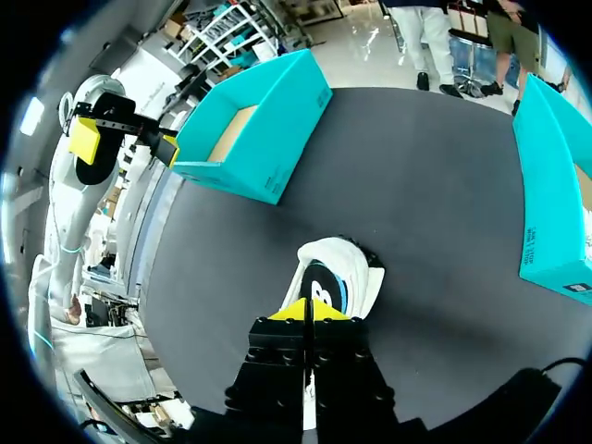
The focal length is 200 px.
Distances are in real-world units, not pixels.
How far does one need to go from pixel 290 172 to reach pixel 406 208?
212 millimetres

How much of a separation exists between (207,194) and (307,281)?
0.416 metres

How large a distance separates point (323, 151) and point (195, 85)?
3.265 meters

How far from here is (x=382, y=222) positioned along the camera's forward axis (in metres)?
0.259

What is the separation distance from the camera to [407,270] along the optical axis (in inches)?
8.91

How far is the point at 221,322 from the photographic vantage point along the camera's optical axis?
331mm

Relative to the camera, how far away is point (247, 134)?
0.785 feet

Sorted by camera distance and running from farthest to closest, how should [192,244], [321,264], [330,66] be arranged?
1. [330,66]
2. [192,244]
3. [321,264]

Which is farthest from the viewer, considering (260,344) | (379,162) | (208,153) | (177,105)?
(177,105)

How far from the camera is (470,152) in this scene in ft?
0.717

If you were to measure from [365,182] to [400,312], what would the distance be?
194mm

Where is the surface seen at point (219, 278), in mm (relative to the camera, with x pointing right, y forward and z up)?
(-189, 363, -106)

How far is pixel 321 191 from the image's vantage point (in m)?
0.315

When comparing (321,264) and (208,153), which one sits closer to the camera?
(321,264)

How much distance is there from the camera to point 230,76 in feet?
7.901

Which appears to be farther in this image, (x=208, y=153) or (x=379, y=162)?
(x=208, y=153)

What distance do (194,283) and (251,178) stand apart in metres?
0.311

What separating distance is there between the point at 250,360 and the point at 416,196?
27.2 cm

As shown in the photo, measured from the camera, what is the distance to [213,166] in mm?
235

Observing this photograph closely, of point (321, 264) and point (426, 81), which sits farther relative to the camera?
point (426, 81)

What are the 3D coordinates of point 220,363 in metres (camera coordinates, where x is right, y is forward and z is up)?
(-0.191, 0.305, -0.289)

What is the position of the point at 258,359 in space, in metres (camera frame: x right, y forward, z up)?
(-0.021, 0.062, -0.052)

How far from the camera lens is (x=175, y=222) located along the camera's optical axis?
52.7 cm
